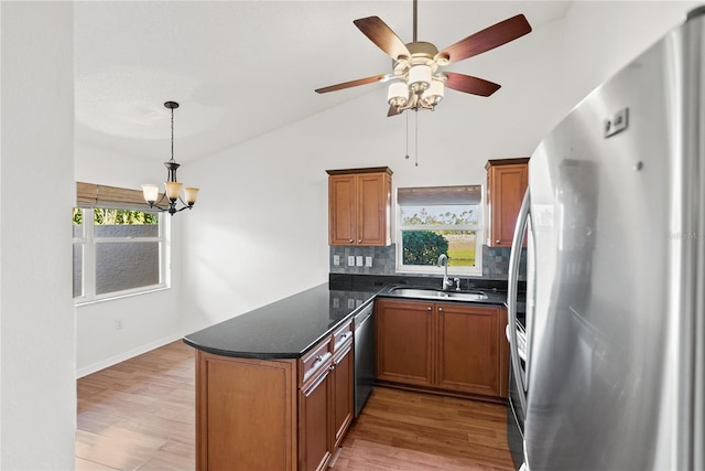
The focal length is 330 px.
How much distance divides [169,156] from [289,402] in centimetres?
384

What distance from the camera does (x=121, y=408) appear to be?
2.87 m

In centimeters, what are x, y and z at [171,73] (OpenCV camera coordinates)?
(-146, -131, 268)

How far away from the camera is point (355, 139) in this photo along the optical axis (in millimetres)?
3949

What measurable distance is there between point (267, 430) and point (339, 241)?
217 cm

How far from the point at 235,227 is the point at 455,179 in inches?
115

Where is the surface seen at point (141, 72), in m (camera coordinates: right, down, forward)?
(-1.65, -1.28, 2.59)

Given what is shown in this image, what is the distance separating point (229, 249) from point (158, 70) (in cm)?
246

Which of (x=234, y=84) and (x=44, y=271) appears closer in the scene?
(x=44, y=271)

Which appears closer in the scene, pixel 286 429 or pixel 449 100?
pixel 286 429

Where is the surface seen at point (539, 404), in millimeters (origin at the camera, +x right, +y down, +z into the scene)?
(473, 427, 839)

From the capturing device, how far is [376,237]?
11.5ft

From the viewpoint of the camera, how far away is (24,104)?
1.52 feet

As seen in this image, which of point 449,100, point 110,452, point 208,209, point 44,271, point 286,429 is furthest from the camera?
point 208,209

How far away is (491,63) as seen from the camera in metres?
3.51

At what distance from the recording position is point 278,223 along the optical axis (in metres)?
4.32

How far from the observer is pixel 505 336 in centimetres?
291

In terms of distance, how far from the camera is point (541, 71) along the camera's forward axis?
11.1 ft

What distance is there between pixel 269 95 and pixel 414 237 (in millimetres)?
2210

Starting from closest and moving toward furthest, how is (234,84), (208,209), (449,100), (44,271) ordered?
(44,271), (234,84), (449,100), (208,209)

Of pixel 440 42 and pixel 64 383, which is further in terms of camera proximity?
pixel 440 42

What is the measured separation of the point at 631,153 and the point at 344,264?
3.52 metres

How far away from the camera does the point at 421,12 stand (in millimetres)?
2799
